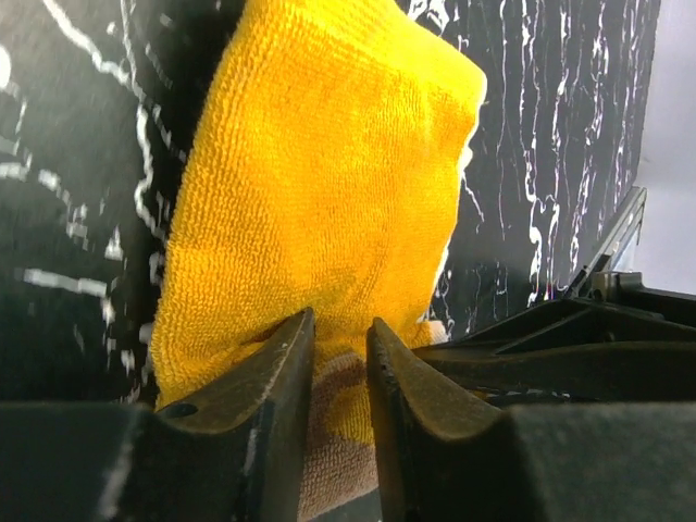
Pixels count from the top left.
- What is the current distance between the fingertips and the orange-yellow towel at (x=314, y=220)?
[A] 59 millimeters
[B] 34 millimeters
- B
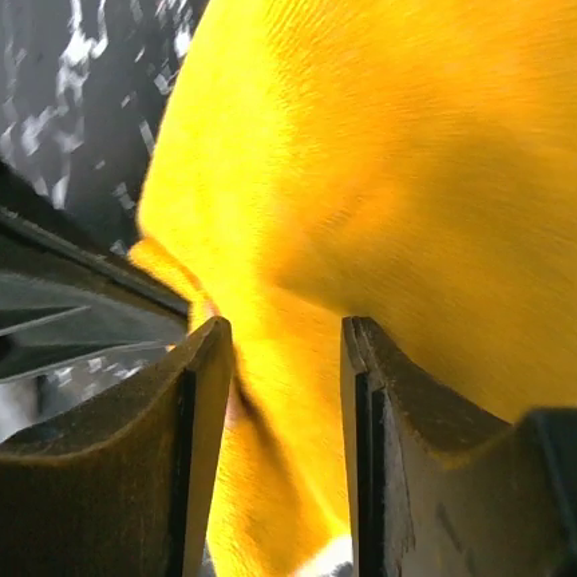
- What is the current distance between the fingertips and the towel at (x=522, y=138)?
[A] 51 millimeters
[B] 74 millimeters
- B
